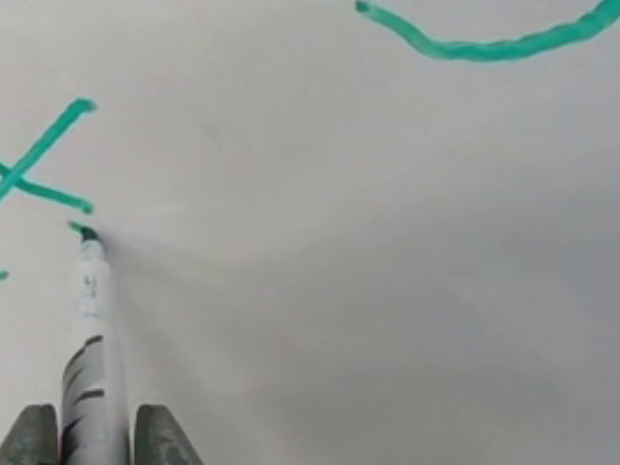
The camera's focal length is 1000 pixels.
Q: what is distance of the spot at <537, 380> to the camera
[cm] Round it. Return JSON.
A: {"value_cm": 17}
Q: the depth at the spot at <167, 91>? [cm] Round it. Return JSON.
A: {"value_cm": 17}
Q: How far away from the viewer does the spot at <239, 276> sit? [cm] Round it. Return JSON.
A: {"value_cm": 18}
Q: So how far away from us is the spot at <211, 17> in this picture? [cm] Round it. Return JSON.
A: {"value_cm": 16}
Q: Find the depth of the spot at <535, 52>. [cm] Round it. Return JSON.
A: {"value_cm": 14}
Q: what is distance of the spot at <17, 248> to the camera
[cm] Round it. Return JSON.
A: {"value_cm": 20}
Q: Estimate the distance from the camera to the spot at <521, 350>. [cm] Round it. Return JSON.
A: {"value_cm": 16}
